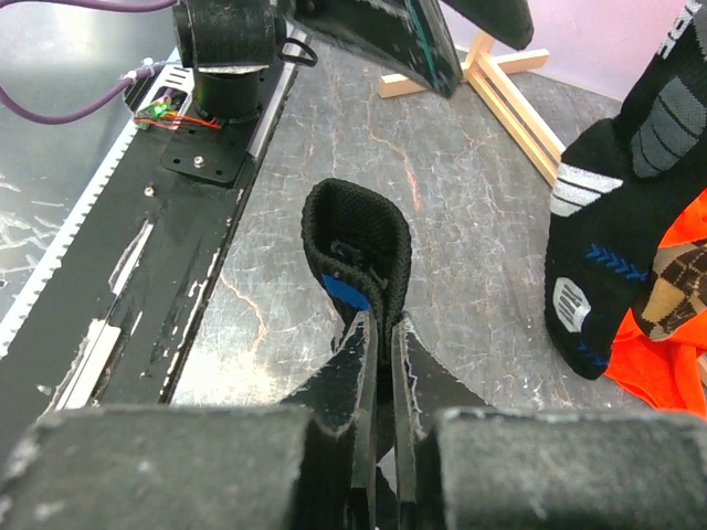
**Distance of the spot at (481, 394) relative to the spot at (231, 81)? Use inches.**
14.4 in

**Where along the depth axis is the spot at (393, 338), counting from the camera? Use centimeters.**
Maybe 11.6 cm.

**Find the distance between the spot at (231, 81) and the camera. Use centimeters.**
45.4 cm.

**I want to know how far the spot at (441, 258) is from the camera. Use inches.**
It's 18.6 in away.

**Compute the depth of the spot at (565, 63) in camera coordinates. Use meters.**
Estimated at 0.682 m.

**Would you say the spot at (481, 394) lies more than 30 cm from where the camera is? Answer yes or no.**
Yes.

